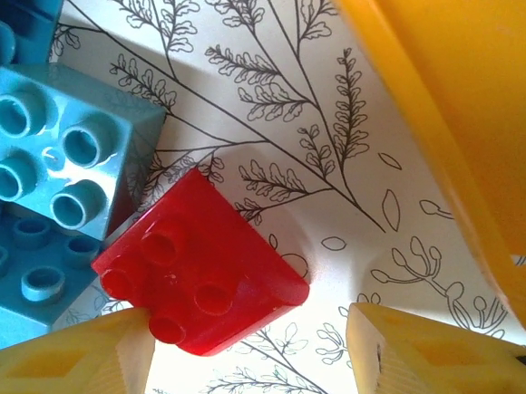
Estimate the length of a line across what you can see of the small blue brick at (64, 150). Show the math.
Actual span ≈ 3.5 cm
Opposite edges: (43, 215), (89, 77)
Span in pixels = √((89 − 43)² + (215 − 77)²) = 145 px
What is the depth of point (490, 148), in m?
0.080
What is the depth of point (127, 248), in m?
0.084
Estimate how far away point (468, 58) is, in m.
0.074
